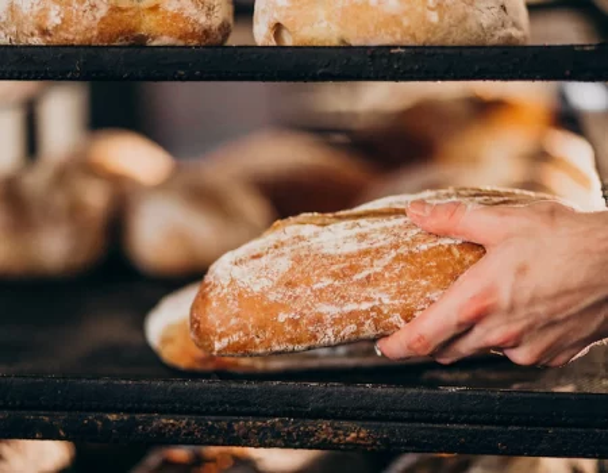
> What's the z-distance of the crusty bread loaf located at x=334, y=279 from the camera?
About 80.2 centimeters.
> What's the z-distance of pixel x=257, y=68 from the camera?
About 73.1 centimeters.
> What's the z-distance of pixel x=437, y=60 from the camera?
About 72.2 centimeters.
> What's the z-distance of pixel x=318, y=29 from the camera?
About 78.0 centimeters.
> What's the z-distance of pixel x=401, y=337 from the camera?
About 78.0 centimeters.
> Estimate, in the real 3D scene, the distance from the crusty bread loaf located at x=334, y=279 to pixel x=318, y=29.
That's roughly 14.9 centimeters.
